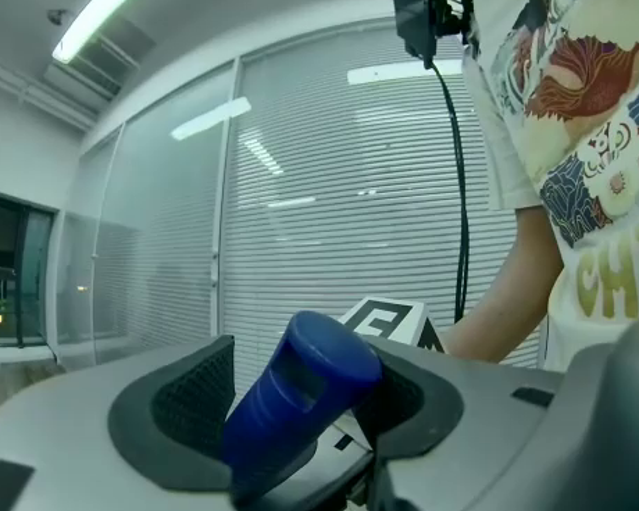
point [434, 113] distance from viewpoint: 77.3 centimetres
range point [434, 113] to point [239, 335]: 130.5 centimetres
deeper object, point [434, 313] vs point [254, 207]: point [254, 207]
